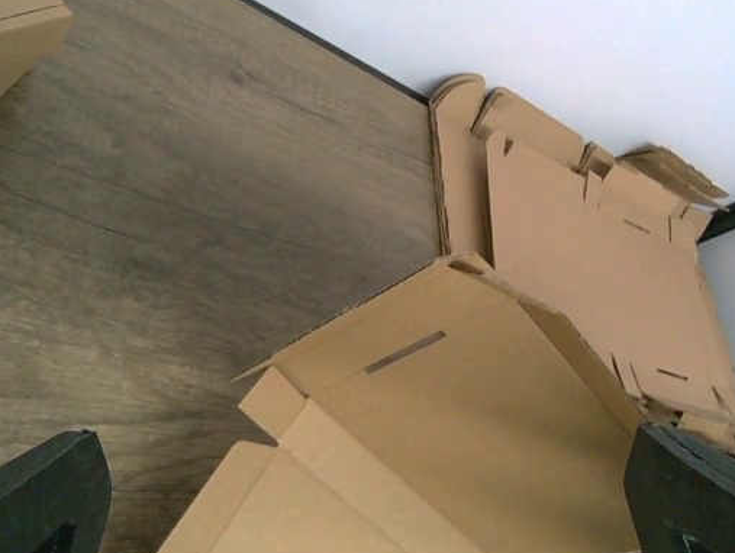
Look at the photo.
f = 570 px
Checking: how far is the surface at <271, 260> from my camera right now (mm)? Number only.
407
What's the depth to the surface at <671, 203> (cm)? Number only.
74.2
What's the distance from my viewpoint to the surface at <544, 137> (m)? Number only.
0.673
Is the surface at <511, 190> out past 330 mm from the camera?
Yep
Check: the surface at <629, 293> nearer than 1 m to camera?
Yep
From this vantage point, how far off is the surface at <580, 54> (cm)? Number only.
60.0
